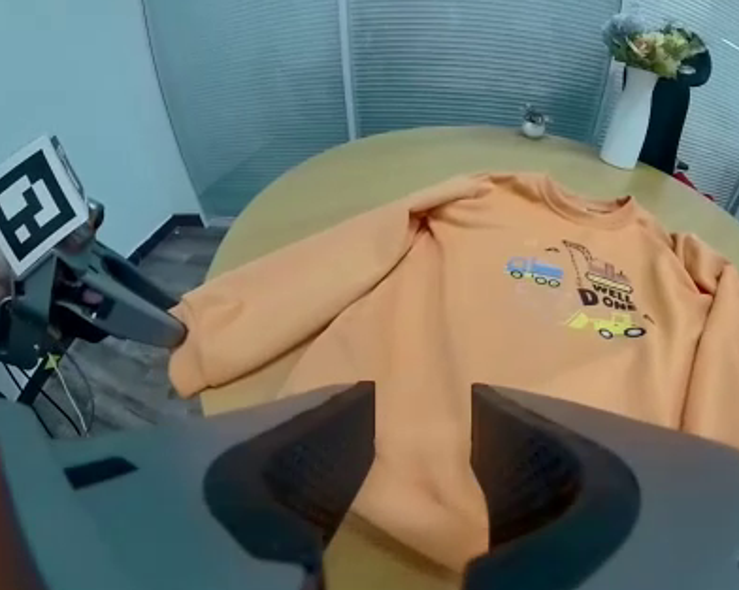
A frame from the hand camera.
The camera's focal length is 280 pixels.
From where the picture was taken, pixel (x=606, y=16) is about 50.7 centimetres away.
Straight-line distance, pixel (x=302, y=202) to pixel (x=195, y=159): 147.5 centimetres.
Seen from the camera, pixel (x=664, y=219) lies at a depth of 31.7 centimetres.
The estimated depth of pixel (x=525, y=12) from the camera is 61.5 centimetres.
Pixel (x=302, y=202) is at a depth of 41.6 centimetres.
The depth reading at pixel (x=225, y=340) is 22.8 centimetres.
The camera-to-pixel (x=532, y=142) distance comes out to 57.9 centimetres.
